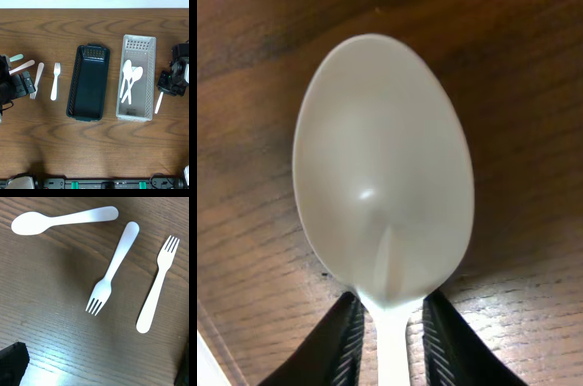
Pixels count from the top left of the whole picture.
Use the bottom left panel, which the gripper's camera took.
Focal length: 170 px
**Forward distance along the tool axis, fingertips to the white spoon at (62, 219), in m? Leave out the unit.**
0.207

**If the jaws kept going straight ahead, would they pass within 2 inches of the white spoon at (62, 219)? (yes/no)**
no

